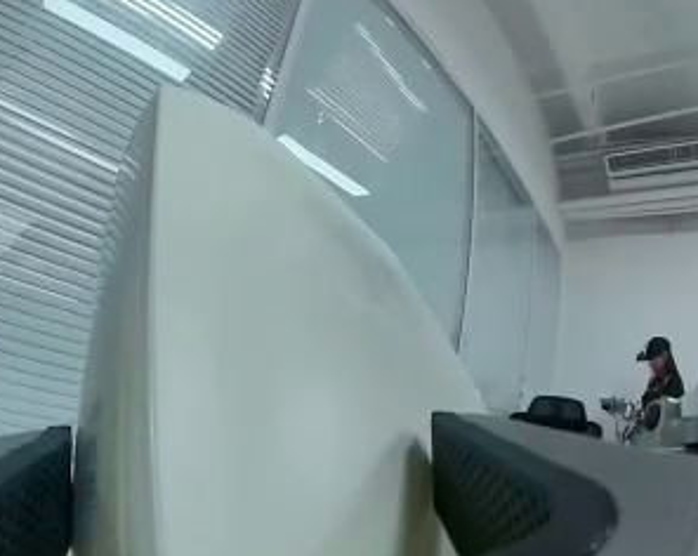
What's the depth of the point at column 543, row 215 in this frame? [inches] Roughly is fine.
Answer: Somewhere near 100 inches.
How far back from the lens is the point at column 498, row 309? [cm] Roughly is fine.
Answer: 176 centimeters or so.
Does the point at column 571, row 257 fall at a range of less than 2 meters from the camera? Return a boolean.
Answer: false
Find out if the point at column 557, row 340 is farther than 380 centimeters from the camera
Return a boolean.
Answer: false
